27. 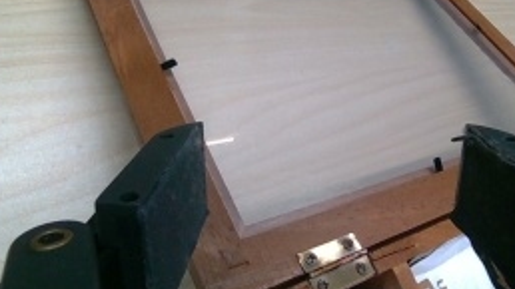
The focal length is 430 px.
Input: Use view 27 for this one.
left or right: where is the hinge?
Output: right
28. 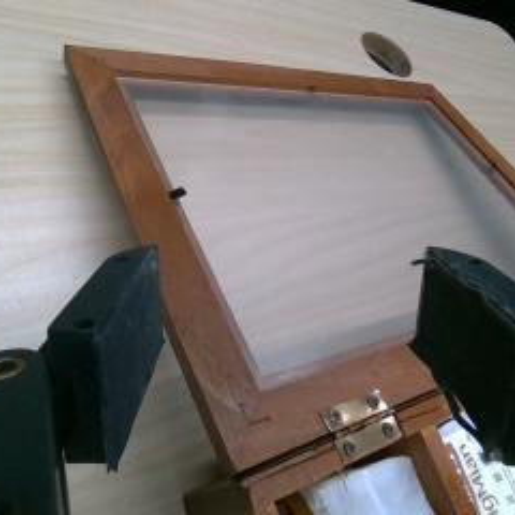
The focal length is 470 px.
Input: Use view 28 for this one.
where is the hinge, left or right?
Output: right
